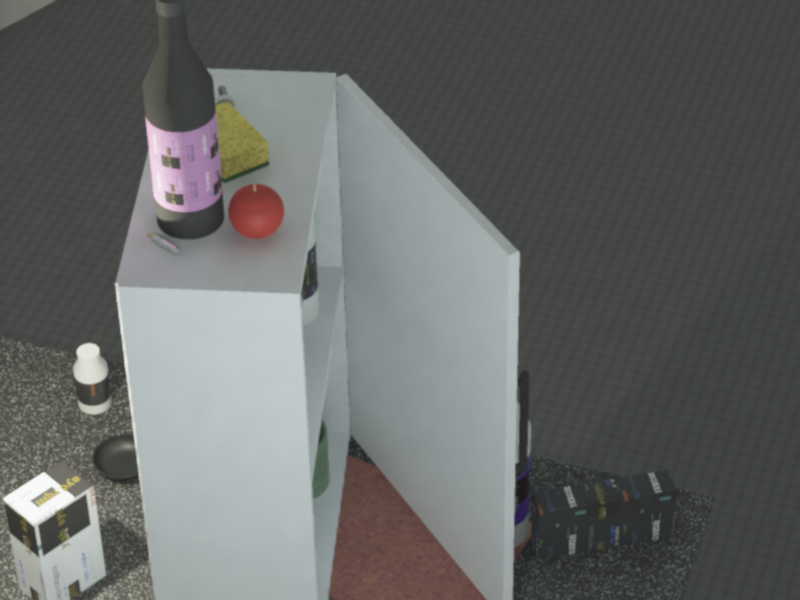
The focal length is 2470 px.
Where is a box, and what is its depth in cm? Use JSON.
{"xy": [55, 535], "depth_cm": 306.9}
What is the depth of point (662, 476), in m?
3.18
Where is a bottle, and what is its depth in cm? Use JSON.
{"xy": [92, 380], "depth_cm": 336.8}
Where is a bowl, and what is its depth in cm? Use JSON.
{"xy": [116, 458], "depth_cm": 333.9}
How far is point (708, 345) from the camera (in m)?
4.80
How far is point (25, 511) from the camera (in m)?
3.04
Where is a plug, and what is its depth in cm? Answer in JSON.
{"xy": [165, 244], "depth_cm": 272.3}
